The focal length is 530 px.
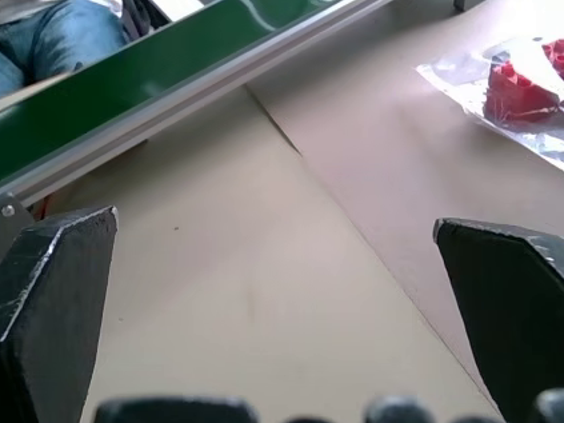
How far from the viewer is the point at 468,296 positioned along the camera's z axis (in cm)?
9.4

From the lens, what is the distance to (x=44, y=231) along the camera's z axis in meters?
0.074

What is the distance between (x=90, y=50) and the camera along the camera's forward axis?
0.838 metres

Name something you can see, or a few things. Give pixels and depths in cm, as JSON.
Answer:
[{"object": "seated person", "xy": [22, 35], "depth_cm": 88.2}]

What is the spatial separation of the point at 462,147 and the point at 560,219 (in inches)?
3.04

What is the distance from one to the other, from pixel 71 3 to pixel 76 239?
942 millimetres

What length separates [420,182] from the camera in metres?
0.339

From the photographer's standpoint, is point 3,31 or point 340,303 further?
point 3,31

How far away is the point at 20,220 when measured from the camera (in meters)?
0.315

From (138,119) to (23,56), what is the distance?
2.245 ft

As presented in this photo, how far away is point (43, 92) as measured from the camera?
1.191 feet

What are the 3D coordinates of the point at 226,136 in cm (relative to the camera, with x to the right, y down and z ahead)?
(-4.3, -5.8, 40.5)

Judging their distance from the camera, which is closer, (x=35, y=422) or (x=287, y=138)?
(x=35, y=422)

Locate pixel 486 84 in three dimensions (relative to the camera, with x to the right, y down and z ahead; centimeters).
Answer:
(13.9, -8.7, 37.1)

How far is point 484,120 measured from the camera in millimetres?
357

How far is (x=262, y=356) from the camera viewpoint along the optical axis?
271 mm

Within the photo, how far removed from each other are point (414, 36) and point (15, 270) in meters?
0.437
